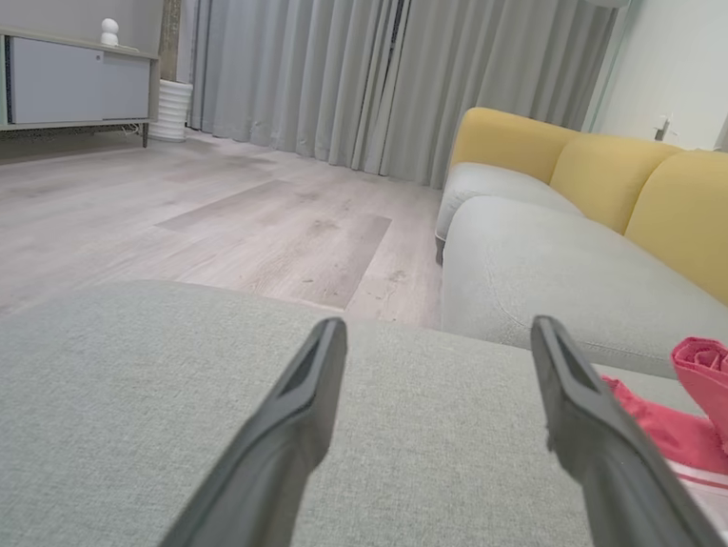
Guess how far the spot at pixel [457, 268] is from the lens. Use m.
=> 1.07
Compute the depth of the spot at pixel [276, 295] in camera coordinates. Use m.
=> 1.33
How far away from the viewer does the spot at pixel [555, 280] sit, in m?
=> 0.74
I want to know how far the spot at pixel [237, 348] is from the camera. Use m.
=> 0.37
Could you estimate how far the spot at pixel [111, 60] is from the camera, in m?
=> 2.38
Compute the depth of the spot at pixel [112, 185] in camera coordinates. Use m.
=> 2.02
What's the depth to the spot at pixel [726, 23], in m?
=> 1.71
